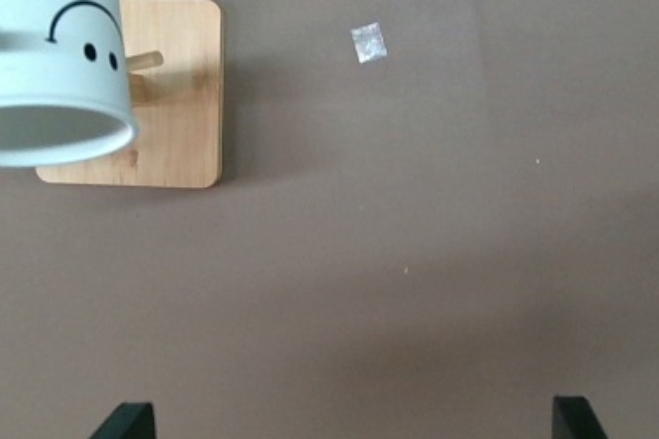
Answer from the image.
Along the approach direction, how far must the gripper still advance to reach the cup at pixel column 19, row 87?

0.13 m

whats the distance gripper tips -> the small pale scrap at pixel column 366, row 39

0.44 m

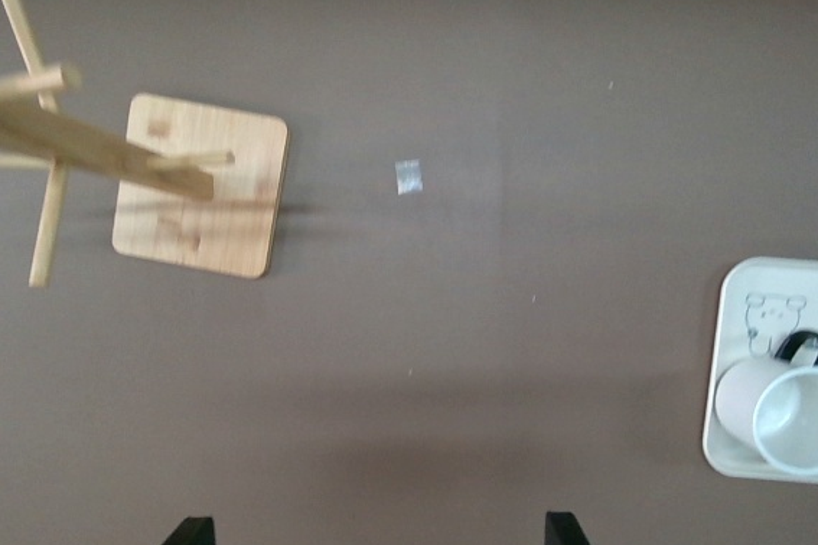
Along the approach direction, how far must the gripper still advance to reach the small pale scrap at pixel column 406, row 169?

0.41 m

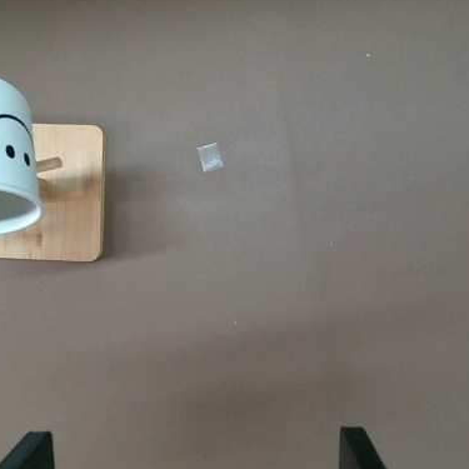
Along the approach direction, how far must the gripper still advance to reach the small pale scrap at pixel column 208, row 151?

0.42 m

